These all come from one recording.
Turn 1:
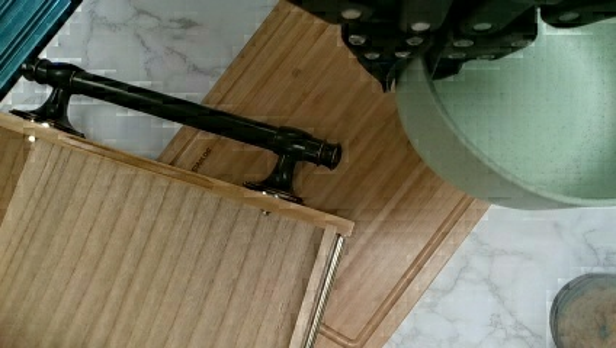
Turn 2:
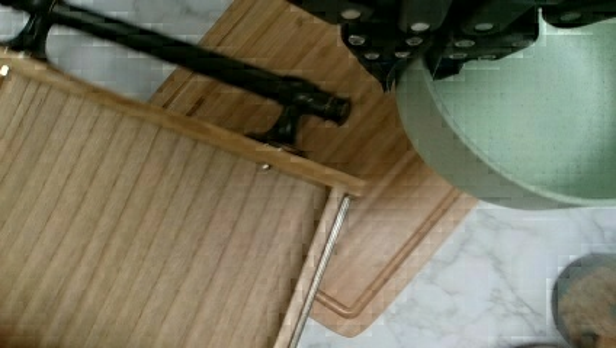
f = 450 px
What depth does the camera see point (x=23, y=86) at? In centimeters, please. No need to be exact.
43

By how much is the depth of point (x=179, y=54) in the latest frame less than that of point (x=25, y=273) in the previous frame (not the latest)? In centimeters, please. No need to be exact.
9

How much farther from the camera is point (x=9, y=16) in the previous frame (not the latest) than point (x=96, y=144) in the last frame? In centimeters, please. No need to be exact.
11

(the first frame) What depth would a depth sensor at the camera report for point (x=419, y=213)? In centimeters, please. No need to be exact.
44

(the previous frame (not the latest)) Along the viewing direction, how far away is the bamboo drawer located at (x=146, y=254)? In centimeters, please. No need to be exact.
45

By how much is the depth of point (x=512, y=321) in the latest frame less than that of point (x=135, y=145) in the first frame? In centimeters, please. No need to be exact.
6

